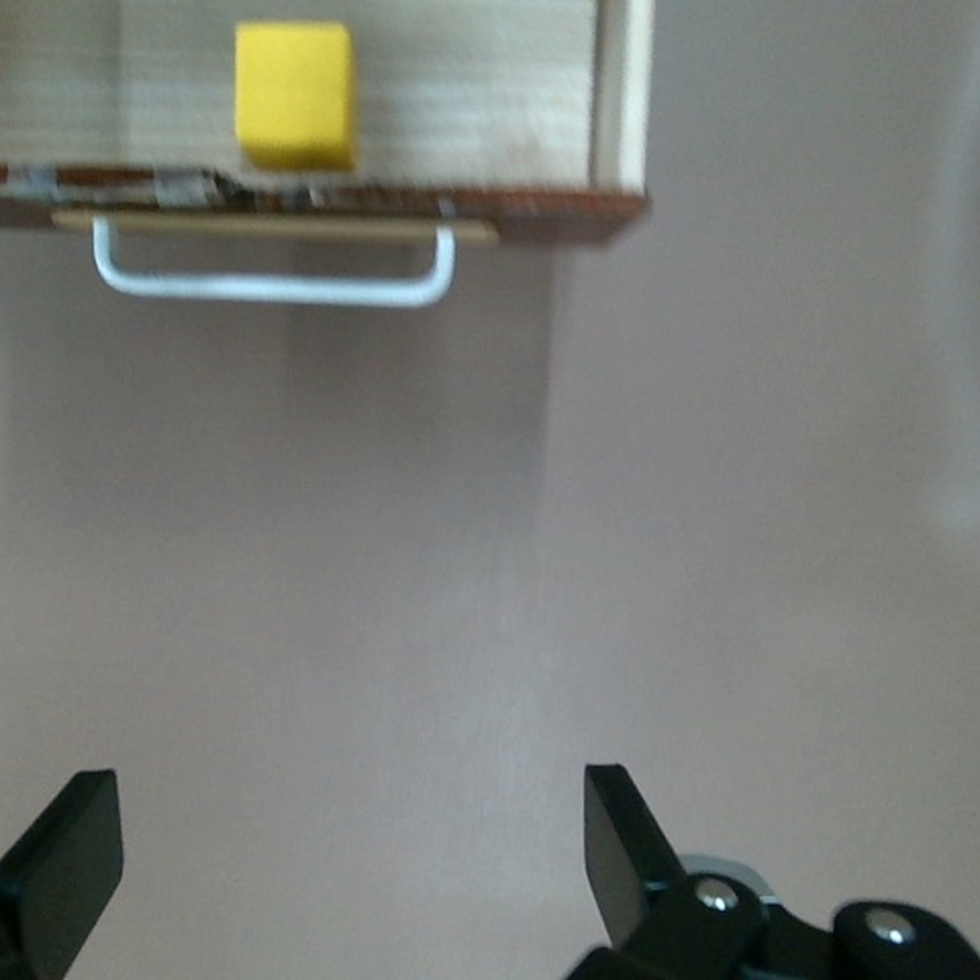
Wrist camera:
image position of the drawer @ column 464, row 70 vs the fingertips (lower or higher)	higher
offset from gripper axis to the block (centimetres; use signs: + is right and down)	(-3.4, -20.9)
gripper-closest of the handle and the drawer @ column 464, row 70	handle
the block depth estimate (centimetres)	33.6
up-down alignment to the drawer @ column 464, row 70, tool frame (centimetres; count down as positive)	-23.9
